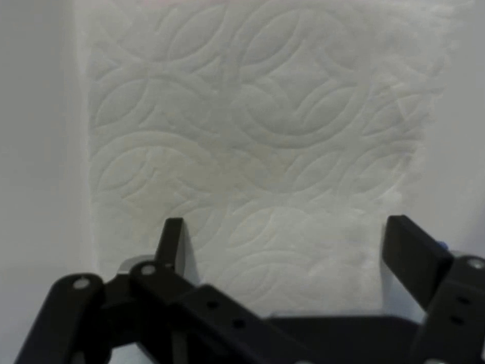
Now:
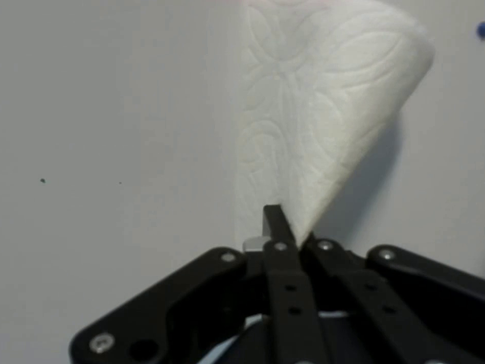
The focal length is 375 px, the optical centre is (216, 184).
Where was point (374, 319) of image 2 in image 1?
on the gripper
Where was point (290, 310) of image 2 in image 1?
on the gripper
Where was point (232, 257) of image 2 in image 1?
on the gripper
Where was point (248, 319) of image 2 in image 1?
on the gripper
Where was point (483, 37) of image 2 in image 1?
out of view
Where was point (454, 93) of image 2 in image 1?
out of view
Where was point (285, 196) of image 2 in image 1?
moved
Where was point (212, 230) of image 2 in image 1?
out of view
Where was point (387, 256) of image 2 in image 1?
on the gripper
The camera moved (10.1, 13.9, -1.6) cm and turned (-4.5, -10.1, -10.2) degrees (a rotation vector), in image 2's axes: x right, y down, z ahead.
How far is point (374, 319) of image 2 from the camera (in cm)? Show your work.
In image 1: it moves with the camera, so can't triangulate
Depth by eye: about 8.5 cm
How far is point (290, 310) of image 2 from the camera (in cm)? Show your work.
In image 1: it moves with the camera, so can't triangulate
Depth by eye: about 8.9 cm
